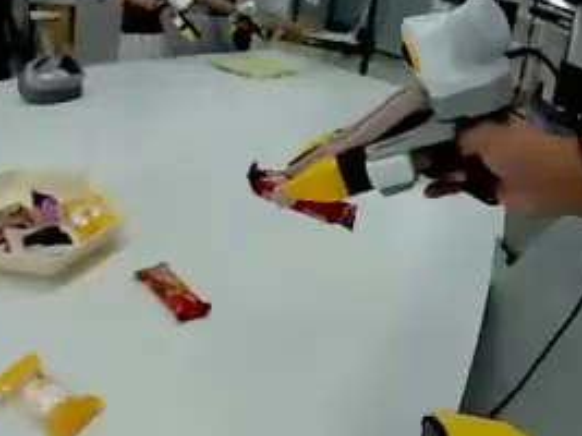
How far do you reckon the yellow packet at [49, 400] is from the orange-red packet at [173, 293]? 6.6 in
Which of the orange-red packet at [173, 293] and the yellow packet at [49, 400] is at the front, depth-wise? the yellow packet
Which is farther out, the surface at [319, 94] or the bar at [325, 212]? the surface at [319, 94]
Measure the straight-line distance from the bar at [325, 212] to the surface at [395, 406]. 7.1 in
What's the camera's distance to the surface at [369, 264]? 22.4 in
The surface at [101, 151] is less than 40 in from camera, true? yes
